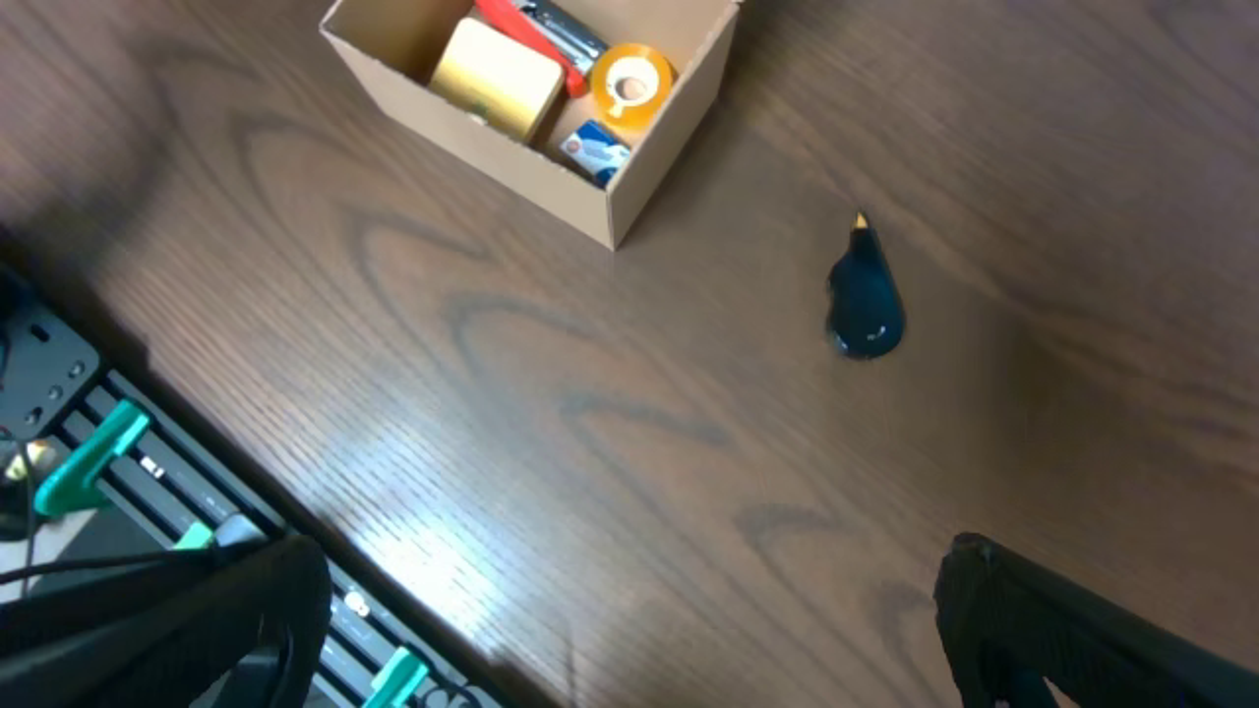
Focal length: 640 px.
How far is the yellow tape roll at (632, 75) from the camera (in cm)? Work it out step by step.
Actual size: about 5.7 cm
Opposite edges: (631, 44), (631, 128)
Size in pixels = 128 - 44 = 84 px
Depth = focal length * actual size / size in pixels = 640 * 5.7 / 84 = 43.4 cm
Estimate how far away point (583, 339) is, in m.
0.424
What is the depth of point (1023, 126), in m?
0.441
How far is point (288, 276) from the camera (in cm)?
43.3
